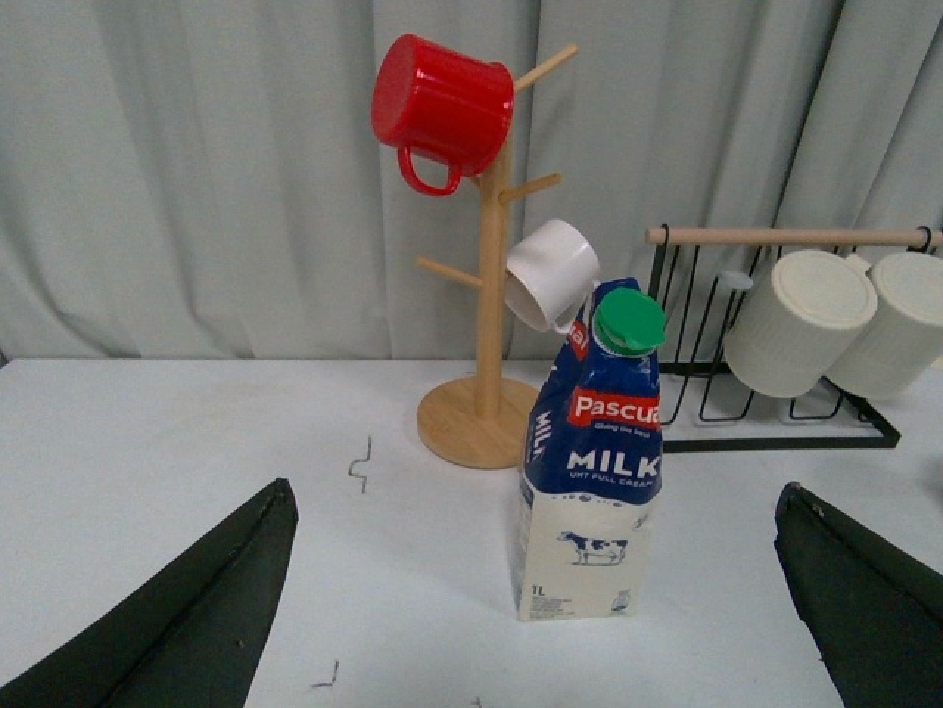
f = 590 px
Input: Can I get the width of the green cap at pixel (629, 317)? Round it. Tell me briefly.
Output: To fit around the green cap at pixel (629, 317), the fingers should spread 3 centimetres.
